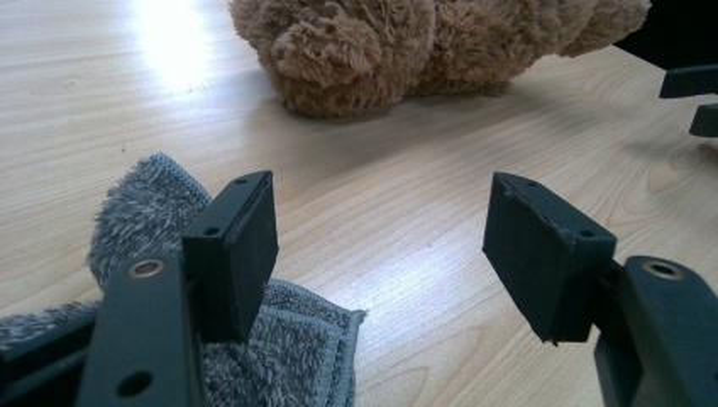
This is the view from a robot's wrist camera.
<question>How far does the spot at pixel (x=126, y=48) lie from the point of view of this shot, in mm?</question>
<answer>319 mm.</answer>
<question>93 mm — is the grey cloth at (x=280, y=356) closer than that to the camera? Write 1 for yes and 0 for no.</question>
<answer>0</answer>
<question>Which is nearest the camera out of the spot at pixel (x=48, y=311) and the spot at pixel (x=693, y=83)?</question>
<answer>The spot at pixel (x=48, y=311).</answer>
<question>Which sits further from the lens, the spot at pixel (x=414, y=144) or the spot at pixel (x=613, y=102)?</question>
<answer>The spot at pixel (x=613, y=102).</answer>
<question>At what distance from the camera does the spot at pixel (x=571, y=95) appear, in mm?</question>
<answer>388 mm.</answer>
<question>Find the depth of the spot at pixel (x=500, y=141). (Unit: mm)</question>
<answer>308 mm.</answer>
